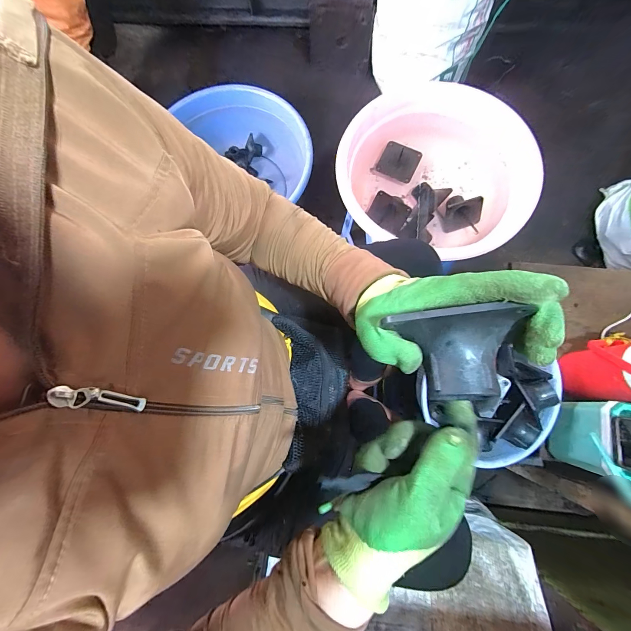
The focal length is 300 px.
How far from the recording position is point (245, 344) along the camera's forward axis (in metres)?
0.237

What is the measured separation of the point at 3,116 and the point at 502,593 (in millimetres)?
1013

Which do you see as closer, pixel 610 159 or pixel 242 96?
pixel 242 96

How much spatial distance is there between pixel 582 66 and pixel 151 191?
7.014 feet

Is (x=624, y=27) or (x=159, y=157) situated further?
(x=624, y=27)

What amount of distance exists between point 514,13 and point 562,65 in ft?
1.092

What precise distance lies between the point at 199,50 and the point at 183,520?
2.167 metres

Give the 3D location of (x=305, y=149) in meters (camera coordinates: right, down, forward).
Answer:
(-0.039, -0.634, 1.155)

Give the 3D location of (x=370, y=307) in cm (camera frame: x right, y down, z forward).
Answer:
(4.3, -0.6, 23.7)

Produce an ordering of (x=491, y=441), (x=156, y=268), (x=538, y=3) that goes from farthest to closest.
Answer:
1. (x=538, y=3)
2. (x=491, y=441)
3. (x=156, y=268)

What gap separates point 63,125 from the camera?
0.155 metres

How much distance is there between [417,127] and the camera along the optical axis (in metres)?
0.758

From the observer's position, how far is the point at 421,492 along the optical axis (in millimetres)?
191

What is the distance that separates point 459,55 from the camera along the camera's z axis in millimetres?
1107

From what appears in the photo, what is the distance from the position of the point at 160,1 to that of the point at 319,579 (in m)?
2.289

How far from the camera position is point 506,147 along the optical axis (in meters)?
0.710

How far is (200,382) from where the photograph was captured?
7.98 inches

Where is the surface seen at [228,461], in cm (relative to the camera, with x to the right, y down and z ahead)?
(-6.3, 10.5, 21.7)

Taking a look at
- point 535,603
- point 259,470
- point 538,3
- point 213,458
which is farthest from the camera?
point 538,3

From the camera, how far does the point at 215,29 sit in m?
1.540

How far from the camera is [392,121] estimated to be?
75.3cm

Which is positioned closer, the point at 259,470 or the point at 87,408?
the point at 87,408

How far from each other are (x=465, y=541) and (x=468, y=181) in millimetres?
756
